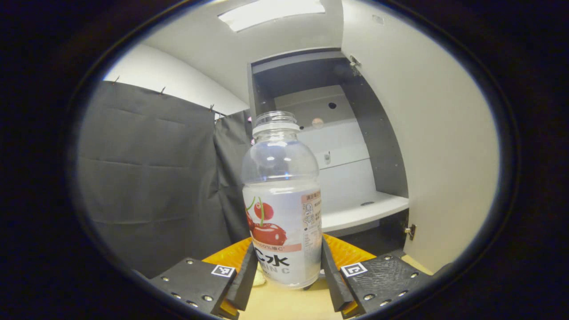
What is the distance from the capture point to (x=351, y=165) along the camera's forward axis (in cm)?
54.8

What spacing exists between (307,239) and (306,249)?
0.035 ft

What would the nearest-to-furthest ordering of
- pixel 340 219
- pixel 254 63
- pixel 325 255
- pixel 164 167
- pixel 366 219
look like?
pixel 325 255, pixel 366 219, pixel 340 219, pixel 254 63, pixel 164 167

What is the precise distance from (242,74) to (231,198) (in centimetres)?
216.1

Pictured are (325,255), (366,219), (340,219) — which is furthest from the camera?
(340,219)

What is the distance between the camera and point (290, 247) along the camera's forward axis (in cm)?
8.3

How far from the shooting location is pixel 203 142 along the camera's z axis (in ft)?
3.39

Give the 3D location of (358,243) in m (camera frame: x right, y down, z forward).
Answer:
(0.287, 0.361, 0.411)

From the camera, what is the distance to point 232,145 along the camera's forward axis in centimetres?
111.4

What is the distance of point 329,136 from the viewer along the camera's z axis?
587 millimetres

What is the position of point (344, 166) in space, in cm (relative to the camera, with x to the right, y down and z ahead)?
(25.2, 2.1, 55.3)

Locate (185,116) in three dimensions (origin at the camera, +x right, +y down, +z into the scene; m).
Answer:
(-0.840, -0.442, 0.933)

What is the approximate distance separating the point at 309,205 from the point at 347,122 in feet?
2.00

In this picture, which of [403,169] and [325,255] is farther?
[403,169]

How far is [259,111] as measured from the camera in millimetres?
381

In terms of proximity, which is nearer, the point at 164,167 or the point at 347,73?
the point at 347,73

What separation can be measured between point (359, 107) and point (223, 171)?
100.5cm

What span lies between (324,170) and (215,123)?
1.17 m

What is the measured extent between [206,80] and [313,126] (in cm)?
207.8

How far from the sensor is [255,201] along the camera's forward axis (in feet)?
0.29

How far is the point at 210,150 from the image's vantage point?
1.07 meters

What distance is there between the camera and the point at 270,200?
85 millimetres
